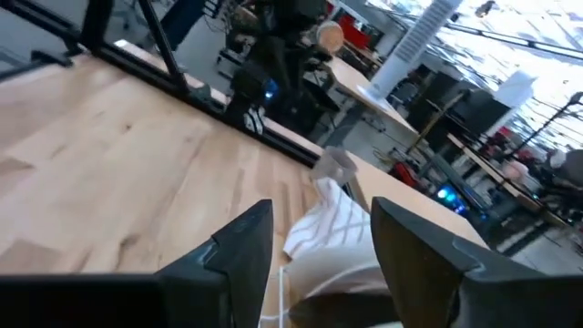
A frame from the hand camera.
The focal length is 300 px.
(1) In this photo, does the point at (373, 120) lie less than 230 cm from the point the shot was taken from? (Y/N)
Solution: N
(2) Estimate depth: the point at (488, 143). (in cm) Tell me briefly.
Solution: The camera is separated from the point at (488, 143) by 319.4 cm.
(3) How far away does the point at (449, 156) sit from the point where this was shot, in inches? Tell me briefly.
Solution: From the lens, the point at (449, 156) is about 132.8 in away.
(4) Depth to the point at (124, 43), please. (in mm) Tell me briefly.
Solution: The distance from the camera to the point at (124, 43) is 722 mm.
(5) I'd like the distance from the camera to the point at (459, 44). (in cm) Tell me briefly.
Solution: The range from the camera to the point at (459, 44) is 478.7 cm.
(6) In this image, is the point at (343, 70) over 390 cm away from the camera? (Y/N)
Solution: N
